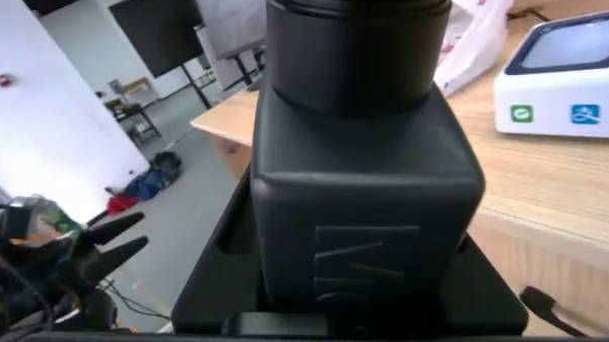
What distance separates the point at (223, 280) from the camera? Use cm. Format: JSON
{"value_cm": 7.3}
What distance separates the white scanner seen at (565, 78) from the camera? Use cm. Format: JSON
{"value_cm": 27.0}
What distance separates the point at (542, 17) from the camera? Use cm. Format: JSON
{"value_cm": 51.9}
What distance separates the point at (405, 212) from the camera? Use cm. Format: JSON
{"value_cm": 5.3}
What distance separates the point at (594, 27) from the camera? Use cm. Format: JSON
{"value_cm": 29.4}
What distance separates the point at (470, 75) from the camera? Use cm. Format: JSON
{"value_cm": 44.3}
